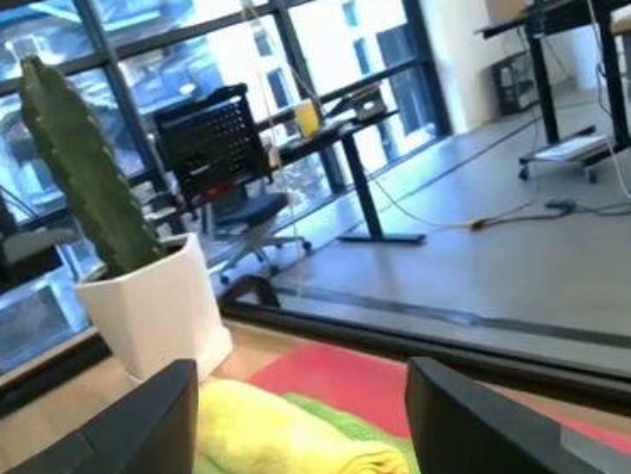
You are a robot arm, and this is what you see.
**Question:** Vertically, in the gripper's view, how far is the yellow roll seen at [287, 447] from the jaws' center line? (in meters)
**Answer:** Down by 0.120 m

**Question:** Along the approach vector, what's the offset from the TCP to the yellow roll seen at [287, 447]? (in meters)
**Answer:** 0.140 m

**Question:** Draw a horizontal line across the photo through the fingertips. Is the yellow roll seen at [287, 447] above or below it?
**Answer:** Below

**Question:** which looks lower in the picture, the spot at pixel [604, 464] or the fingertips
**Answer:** The spot at pixel [604, 464]

